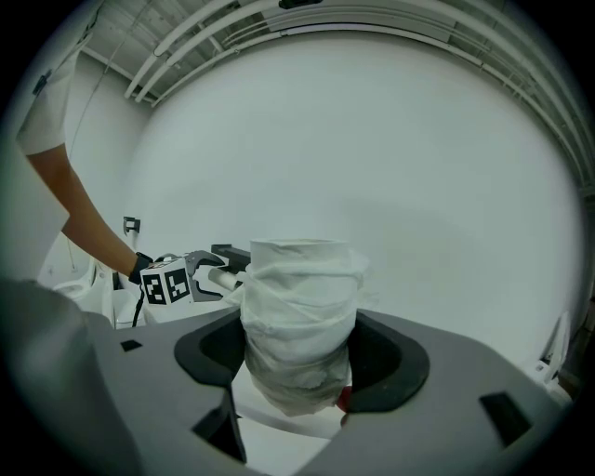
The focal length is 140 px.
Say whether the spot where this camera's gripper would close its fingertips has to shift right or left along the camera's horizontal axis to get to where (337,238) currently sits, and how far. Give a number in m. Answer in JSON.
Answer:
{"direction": "right", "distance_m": 0.114}

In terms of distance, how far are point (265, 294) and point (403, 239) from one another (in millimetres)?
376

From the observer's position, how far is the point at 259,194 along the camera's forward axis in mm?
419

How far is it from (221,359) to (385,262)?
1.249ft

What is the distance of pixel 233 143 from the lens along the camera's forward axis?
17.94 inches

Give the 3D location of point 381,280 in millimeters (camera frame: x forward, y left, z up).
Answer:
(326, -224, -115)

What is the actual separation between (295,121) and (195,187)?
1.552 ft

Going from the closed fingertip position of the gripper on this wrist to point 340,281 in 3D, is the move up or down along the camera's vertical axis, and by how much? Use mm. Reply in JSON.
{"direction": "up", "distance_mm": 25}

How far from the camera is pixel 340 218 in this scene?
0.356 meters

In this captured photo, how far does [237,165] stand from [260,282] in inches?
19.43

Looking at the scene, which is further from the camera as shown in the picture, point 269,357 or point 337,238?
point 337,238

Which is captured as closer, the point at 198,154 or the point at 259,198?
the point at 259,198

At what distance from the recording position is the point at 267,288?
8.2cm

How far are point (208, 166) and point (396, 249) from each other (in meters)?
0.717

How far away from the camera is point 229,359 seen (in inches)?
2.70

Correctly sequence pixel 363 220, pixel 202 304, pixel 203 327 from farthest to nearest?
pixel 202 304, pixel 363 220, pixel 203 327

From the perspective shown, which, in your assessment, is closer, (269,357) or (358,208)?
(269,357)

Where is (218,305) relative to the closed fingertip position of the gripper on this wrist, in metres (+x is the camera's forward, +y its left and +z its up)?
(0.366, 0.295, -0.214)

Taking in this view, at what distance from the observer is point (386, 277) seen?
323 mm

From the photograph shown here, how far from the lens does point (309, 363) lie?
0.072 metres

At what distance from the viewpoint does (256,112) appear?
0.438 m

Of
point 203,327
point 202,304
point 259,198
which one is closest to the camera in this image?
point 203,327

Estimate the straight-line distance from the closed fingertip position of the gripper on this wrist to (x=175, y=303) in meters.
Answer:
0.227

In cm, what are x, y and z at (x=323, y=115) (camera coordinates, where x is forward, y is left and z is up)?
(36.8, -8.8, 39.1)

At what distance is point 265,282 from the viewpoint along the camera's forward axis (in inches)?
3.33

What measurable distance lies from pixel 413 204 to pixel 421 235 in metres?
0.084

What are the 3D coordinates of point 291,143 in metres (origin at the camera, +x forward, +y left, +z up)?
(0.393, 0.014, 0.291)
